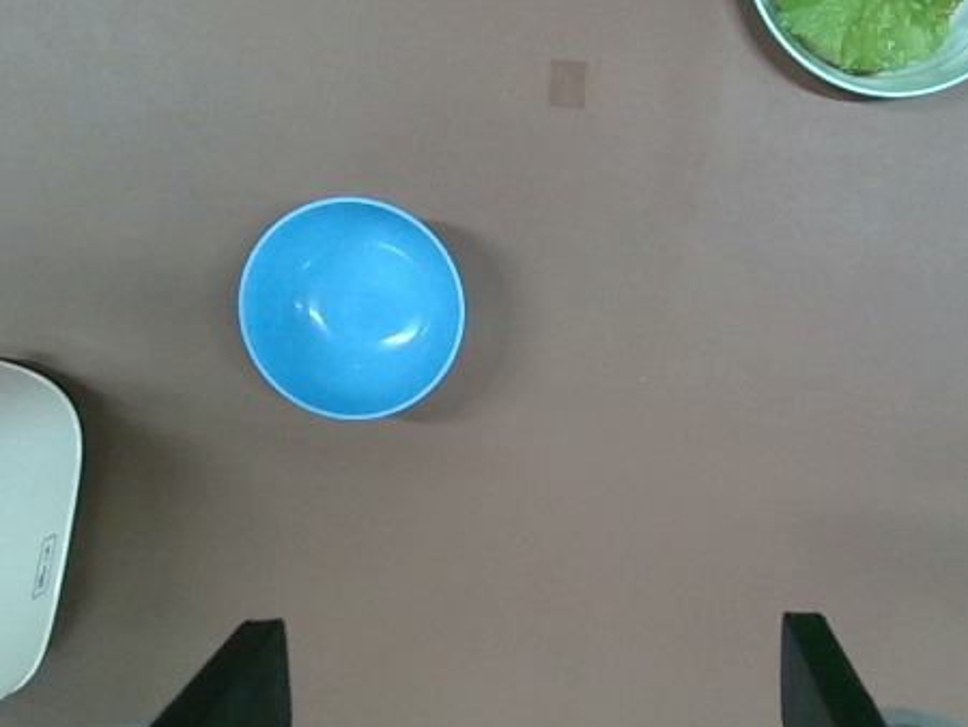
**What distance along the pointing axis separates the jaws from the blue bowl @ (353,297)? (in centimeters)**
39.0

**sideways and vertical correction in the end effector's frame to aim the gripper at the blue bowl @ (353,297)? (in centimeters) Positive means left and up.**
[+14.7, +4.1]

